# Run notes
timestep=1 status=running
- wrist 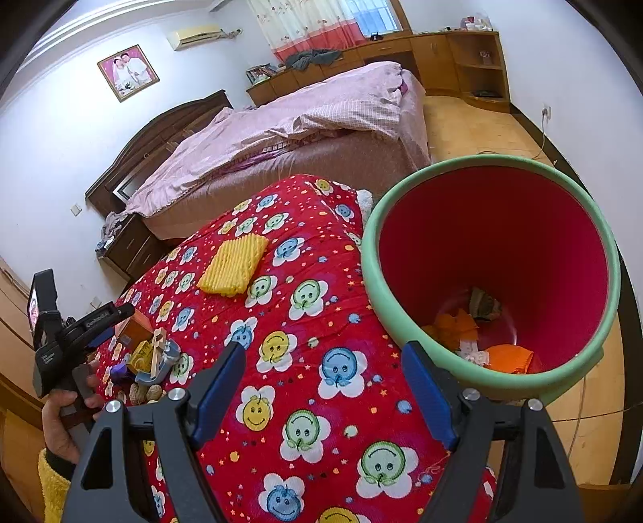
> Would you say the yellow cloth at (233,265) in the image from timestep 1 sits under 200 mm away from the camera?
no
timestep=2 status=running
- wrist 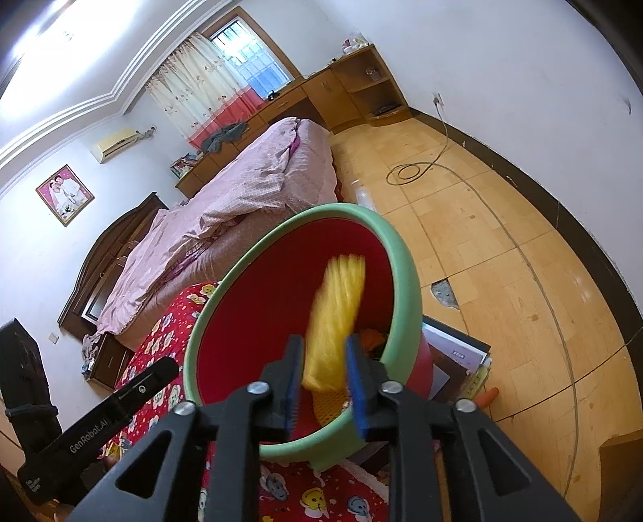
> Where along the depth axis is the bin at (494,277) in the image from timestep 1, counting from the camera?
320 mm
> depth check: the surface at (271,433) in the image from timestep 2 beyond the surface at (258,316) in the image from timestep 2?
no
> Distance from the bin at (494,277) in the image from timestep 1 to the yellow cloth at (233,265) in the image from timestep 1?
375 mm
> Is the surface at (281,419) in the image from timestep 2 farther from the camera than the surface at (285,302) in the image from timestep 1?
no
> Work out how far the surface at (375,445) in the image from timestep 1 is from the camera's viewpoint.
121 mm
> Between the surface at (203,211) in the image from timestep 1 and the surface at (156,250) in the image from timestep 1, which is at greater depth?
the surface at (156,250) in the image from timestep 1
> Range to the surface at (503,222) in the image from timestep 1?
245 mm
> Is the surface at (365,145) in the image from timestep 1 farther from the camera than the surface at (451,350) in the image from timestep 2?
yes
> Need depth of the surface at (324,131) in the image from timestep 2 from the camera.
2011 mm
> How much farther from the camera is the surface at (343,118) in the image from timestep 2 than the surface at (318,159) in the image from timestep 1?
1628 mm
